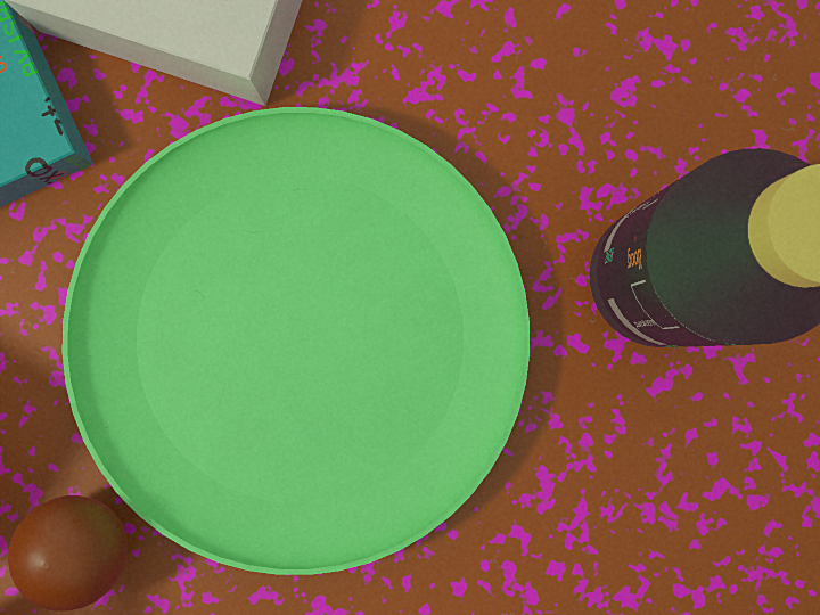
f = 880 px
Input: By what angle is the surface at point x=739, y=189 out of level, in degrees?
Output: 61
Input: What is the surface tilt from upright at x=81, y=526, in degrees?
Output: 41
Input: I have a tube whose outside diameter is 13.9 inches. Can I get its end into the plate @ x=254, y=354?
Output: no
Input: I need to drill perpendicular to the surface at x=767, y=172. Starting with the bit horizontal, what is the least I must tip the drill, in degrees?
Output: 29
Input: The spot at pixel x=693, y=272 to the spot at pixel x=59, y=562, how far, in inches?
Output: 9.4
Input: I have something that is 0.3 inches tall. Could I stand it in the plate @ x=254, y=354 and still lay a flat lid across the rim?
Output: yes
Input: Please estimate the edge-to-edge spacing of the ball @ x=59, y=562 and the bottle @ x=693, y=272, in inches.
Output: 8.2
